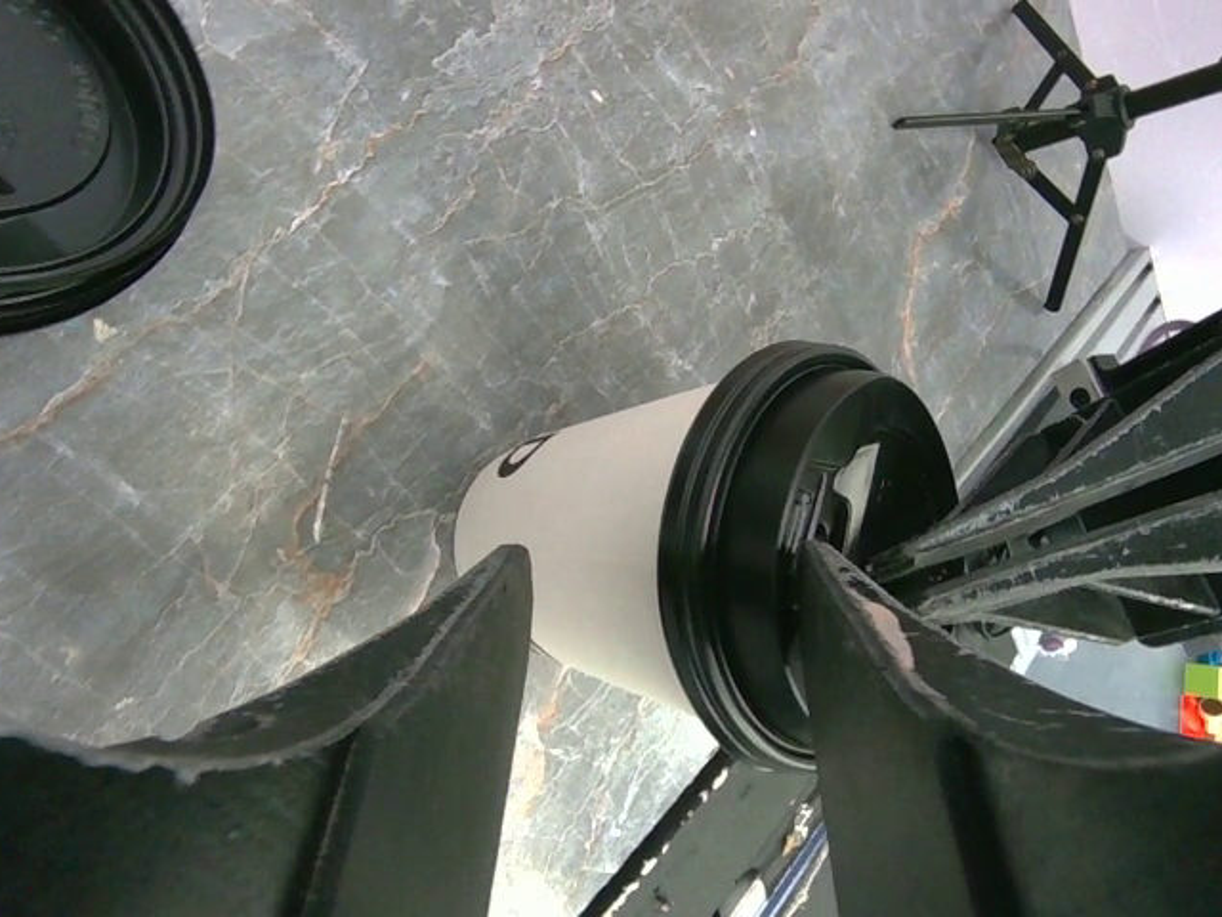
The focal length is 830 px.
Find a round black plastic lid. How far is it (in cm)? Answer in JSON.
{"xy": [808, 419], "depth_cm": 15.3}
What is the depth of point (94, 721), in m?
0.176
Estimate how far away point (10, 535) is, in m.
0.168
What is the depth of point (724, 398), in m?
0.156
